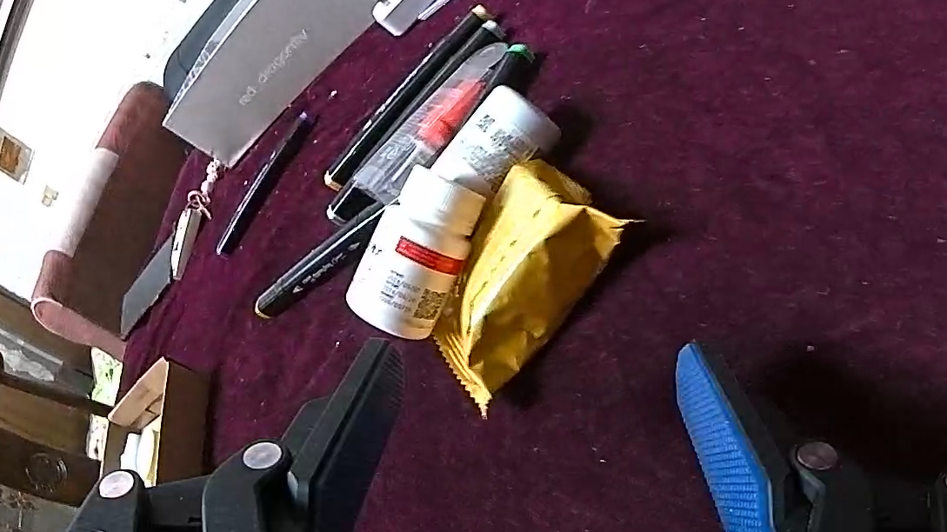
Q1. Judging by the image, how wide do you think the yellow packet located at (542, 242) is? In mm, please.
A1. ~39 mm

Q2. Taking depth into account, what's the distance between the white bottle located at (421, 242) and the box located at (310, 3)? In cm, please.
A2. ~33.3 cm

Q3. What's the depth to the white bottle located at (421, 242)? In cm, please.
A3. ~17.2 cm

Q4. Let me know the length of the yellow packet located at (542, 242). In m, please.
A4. ~0.077 m

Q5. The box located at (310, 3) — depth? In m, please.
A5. ~0.400 m

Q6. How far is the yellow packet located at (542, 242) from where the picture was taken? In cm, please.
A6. ~15.9 cm

